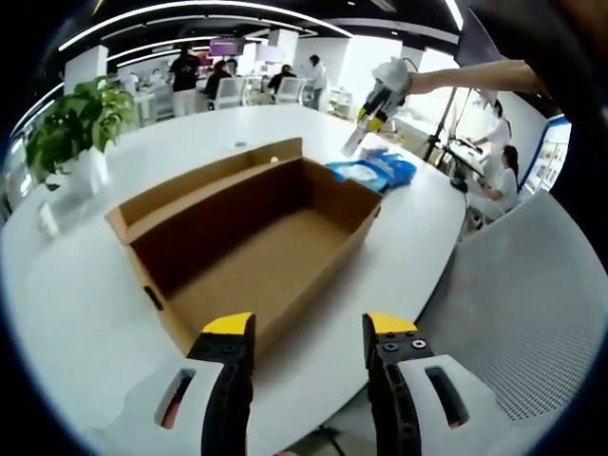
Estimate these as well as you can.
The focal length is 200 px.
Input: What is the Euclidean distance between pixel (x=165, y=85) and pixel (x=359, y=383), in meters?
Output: 3.315 meters.
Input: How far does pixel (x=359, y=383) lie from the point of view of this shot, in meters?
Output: 0.168 meters.
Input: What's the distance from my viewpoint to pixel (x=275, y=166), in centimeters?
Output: 28.2 centimeters.
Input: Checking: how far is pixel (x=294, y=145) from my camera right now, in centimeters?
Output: 33.3 centimeters.
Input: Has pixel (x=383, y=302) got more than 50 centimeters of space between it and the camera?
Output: No.
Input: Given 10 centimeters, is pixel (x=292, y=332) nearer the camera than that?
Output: No.
